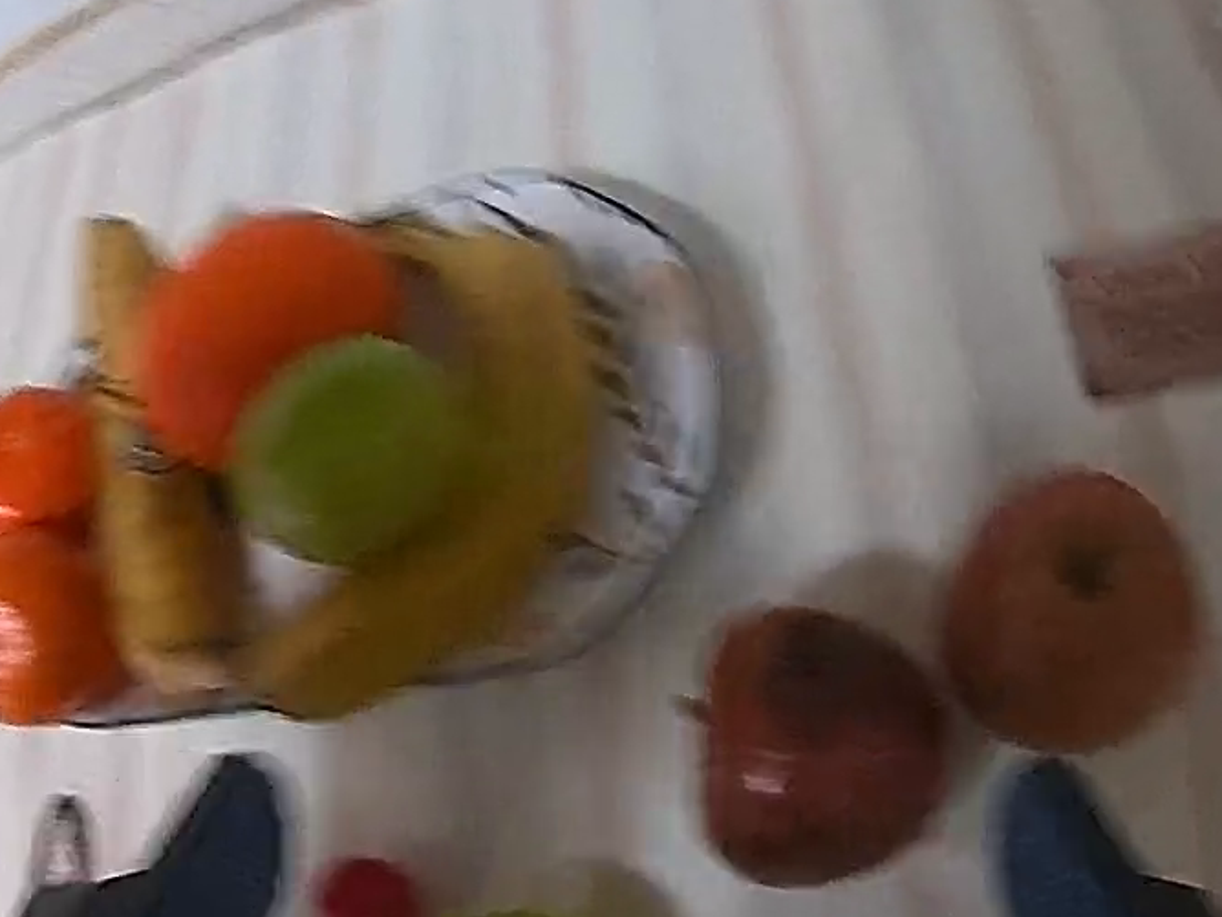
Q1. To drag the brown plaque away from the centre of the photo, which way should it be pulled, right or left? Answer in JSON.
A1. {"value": "right"}

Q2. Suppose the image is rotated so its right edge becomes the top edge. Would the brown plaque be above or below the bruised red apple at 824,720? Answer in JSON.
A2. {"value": "above"}

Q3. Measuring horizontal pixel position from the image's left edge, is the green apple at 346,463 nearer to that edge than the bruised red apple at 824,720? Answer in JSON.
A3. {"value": "yes"}

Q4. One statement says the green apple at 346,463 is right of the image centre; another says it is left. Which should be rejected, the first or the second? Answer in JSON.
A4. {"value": "the first"}

